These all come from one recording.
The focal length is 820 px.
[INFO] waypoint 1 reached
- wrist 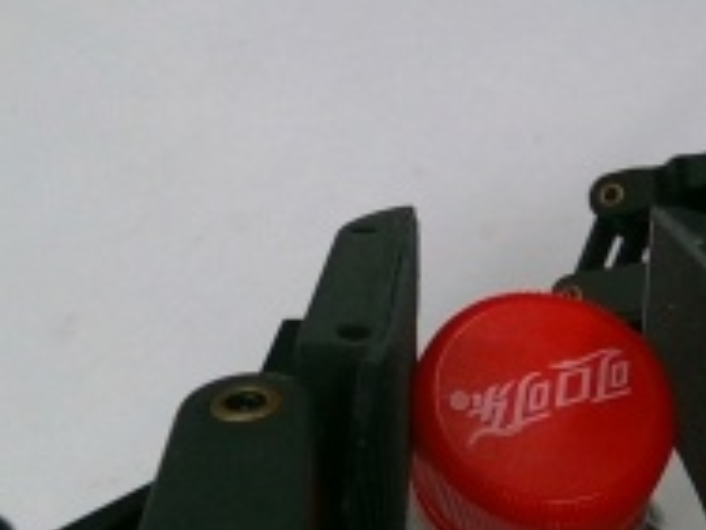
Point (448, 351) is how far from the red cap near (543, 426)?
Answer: It comes to 1.6 cm.
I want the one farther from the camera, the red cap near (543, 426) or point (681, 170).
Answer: Point (681, 170) is the more distant one.
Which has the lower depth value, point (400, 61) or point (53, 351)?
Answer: Point (53, 351).
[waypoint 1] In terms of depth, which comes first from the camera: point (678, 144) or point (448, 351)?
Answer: Point (448, 351) sits closer.
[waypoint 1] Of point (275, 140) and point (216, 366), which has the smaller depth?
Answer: It's point (216, 366).
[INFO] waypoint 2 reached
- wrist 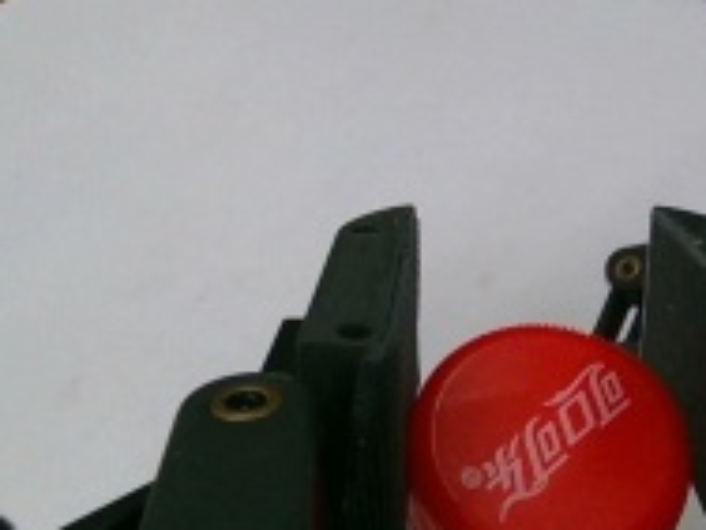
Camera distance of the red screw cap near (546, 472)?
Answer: Around 8.3 cm.
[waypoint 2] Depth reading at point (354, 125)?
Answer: The camera is 39.6 cm from point (354, 125).
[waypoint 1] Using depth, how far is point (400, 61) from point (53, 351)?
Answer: Roughly 19.6 cm.
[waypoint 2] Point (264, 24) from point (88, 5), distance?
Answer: ~9.2 cm
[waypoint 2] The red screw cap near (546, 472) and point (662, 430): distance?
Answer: That's roughly 1.4 cm.
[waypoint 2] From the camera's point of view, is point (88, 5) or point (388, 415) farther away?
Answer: The farther one is point (88, 5).
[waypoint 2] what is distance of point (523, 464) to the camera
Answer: 8.4 cm or so.
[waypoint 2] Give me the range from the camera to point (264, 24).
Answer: 44.1 cm.
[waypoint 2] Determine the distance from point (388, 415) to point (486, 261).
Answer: Looks like 27.1 cm.
